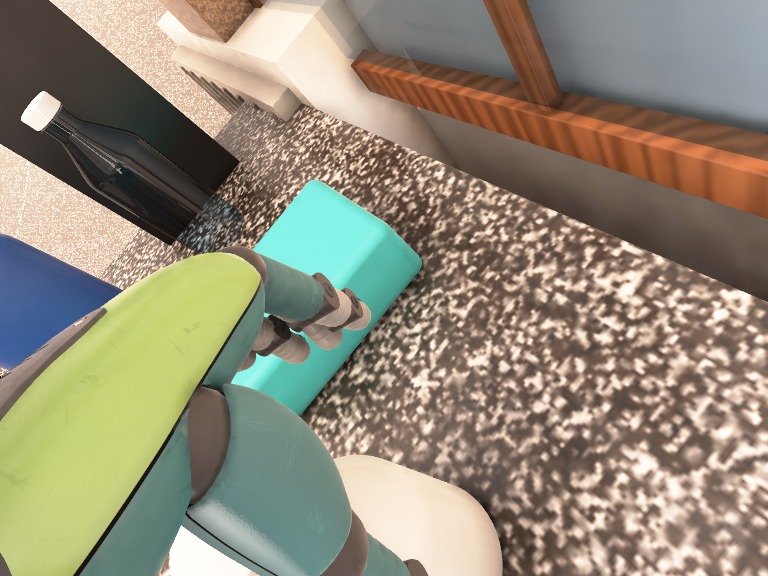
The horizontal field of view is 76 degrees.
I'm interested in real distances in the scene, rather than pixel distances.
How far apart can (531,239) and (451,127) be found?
1.334ft

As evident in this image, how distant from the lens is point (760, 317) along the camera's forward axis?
0.275m

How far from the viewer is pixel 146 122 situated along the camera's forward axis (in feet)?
2.051

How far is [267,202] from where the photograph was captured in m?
0.623

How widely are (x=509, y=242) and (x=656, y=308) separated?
0.120m

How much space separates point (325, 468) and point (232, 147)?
2.399ft

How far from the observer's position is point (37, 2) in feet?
1.698

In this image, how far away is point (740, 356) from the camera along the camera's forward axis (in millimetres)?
272

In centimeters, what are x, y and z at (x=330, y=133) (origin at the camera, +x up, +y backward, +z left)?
(19.4, -61.6, 6.7)

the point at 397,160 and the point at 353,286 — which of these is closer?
the point at 353,286

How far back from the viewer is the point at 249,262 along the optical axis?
138 mm

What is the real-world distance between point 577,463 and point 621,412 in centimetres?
4.0

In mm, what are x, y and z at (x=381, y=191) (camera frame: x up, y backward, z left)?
(100, -508, 3)

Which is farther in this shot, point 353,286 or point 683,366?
point 353,286

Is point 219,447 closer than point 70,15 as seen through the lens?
Yes

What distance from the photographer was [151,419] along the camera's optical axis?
0.081 m

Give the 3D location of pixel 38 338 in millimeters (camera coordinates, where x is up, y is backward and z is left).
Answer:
(-44, -427, 300)

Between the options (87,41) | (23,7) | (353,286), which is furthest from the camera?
(87,41)

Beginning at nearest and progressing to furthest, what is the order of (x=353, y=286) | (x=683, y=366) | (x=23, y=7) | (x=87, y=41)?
(x=683, y=366), (x=353, y=286), (x=23, y=7), (x=87, y=41)

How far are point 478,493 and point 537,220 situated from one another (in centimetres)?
20.7

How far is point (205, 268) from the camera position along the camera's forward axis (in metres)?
0.120

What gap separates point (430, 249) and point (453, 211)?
41 millimetres

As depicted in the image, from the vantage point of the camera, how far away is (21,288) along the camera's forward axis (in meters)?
0.413
